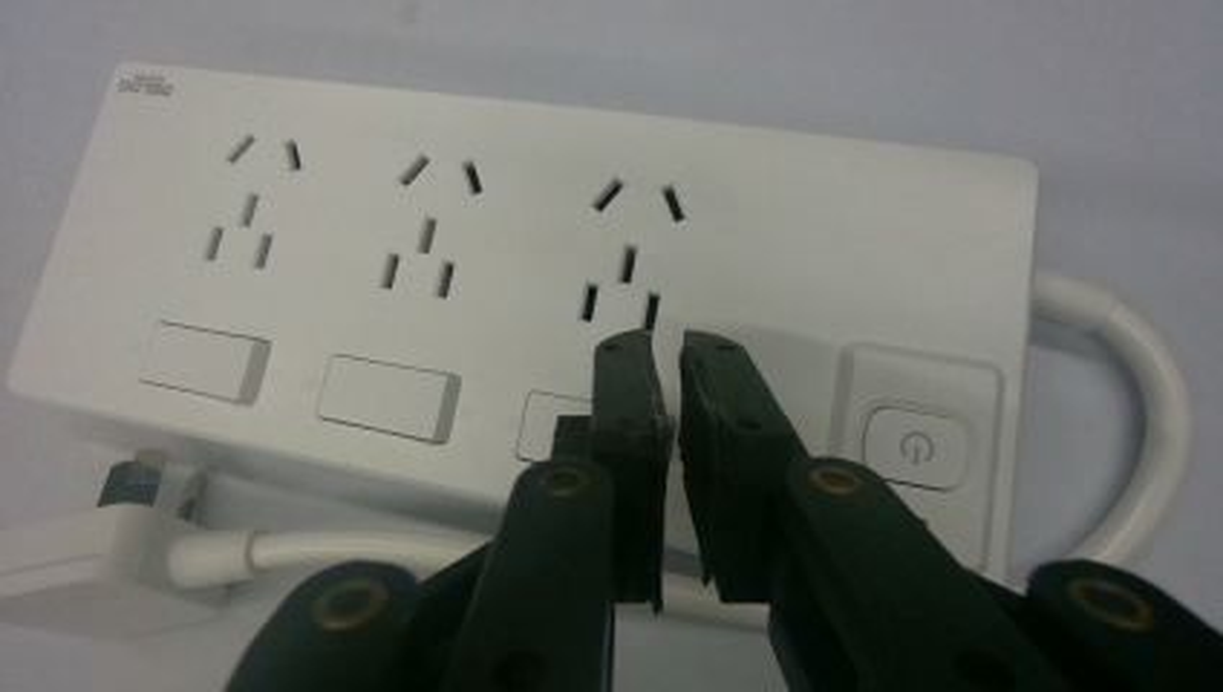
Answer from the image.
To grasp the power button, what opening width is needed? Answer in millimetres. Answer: 17 mm.
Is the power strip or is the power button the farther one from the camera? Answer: The power strip.
